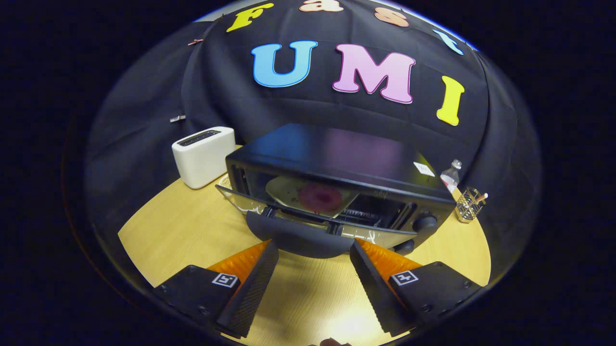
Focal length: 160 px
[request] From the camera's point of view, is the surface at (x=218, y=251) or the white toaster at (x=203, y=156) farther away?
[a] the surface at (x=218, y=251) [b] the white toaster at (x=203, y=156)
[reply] [b] the white toaster at (x=203, y=156)
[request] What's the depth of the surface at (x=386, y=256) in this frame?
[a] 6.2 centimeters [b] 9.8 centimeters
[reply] [b] 9.8 centimeters
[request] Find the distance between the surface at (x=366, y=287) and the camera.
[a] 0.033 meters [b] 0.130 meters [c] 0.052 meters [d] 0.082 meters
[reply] [d] 0.082 meters
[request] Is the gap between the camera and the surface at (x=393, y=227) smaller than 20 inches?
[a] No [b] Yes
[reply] [b] Yes
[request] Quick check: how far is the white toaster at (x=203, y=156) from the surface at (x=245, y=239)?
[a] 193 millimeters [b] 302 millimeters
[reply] [b] 302 millimeters
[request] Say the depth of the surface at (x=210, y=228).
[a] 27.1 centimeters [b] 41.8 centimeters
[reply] [a] 27.1 centimeters
